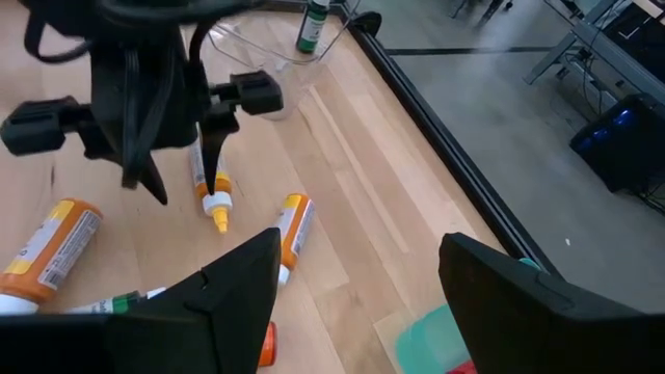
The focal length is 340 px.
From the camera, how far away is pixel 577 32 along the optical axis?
8.082 ft

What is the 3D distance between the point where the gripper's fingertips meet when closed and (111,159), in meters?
0.217

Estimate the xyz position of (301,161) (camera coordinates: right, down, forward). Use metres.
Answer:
(-0.037, -0.029, 0.435)

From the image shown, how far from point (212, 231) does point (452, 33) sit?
3083 mm

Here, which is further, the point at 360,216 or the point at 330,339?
the point at 360,216

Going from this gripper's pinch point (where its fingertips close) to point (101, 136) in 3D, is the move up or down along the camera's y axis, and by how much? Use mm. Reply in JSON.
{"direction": "up", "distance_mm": 52}

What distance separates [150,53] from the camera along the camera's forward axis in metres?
0.195

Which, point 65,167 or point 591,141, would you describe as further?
point 591,141

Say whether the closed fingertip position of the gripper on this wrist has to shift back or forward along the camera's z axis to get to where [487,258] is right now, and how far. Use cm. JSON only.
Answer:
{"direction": "back", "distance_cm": 2.8}

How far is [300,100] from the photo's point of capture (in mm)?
470

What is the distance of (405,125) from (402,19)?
254.2 centimetres

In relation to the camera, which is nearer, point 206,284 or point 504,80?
point 206,284

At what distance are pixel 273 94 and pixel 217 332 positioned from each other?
0.226 m

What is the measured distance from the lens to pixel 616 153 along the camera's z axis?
2239mm

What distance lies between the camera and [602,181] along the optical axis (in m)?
2.324

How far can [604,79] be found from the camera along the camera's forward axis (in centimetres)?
255.3

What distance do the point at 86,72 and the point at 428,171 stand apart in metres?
0.466

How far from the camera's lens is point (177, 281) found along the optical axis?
0.307 m

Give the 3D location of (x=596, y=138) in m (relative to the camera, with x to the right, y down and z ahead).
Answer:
(1.834, -0.315, 2.308)

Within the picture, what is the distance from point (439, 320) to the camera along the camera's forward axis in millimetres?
365

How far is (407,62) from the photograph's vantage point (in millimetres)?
2359

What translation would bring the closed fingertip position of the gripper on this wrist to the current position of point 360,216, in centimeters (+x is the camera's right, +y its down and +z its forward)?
(2.5, 2.1, 30.8)

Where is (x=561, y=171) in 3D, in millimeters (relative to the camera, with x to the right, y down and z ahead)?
(1528, -83, 2220)

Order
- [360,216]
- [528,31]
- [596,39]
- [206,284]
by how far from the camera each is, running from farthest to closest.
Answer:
[528,31], [596,39], [360,216], [206,284]

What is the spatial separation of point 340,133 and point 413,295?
0.239m

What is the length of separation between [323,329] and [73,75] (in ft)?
1.325

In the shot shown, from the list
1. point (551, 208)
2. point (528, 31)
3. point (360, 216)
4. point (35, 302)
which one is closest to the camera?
point (35, 302)
